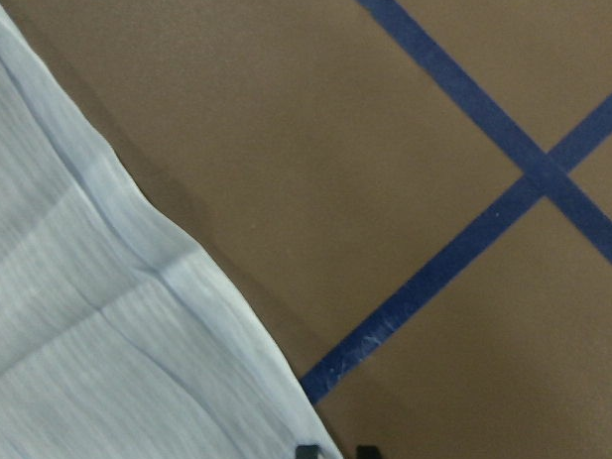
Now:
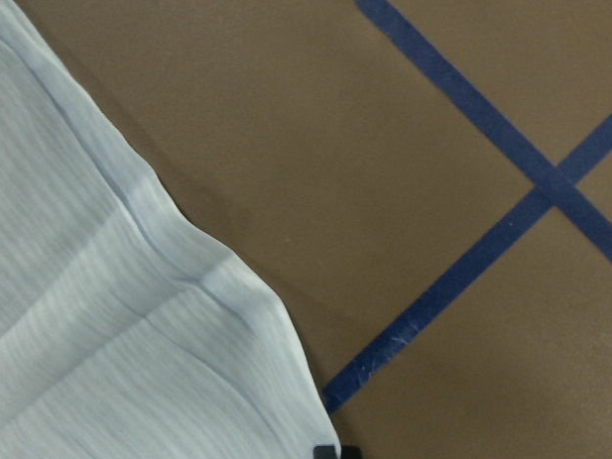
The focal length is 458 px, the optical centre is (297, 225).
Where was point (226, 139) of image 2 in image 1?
[191, 116]
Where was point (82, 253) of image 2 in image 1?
[31, 234]
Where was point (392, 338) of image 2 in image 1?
[364, 337]
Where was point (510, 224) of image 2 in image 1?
[496, 214]
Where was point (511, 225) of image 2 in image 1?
[497, 216]
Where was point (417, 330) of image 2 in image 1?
[392, 329]
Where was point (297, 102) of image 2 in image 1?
[268, 78]
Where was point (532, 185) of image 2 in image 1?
[520, 173]
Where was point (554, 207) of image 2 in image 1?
[545, 197]
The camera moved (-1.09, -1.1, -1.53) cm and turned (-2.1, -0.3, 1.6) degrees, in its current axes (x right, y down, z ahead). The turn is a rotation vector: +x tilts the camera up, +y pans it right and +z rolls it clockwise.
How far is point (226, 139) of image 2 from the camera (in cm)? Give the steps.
In image 1: (191, 116)
Lens distortion: small
With the camera's turn undone = (191, 116) rotated by (2.1, 0.3, -1.6) degrees = (189, 101)
Shift in y = 101 - 139 = -38 px
Pixels from centre = 101 - 225 = -124 px
Depth = (focal length · move down - pixels from centre · move ahead) / shift = (458 · (-1.1) - (-124) · (-1.53)) / (-38) = (-503.8 - 189.72) / (-38) = -693.52 / (-38) = 18.3 cm
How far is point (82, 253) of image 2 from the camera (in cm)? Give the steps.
In image 1: (31, 234)
Lens distortion: small
With the camera's turn undone = (31, 234) rotated by (2.1, 0.3, -1.6) degrees = (34, 225)
Shift in x = 34 - 82 = -48 px
Pixels from centre = 34 - 297 = -263 px
Depth = (focal length · move right - pixels from centre · move ahead) / shift = (458 · (-1.09) - (-263) · (-1.53)) / (-48) = (-499.22 - 402.39) / (-48) = -901.61 / (-48) = 18.8 cm
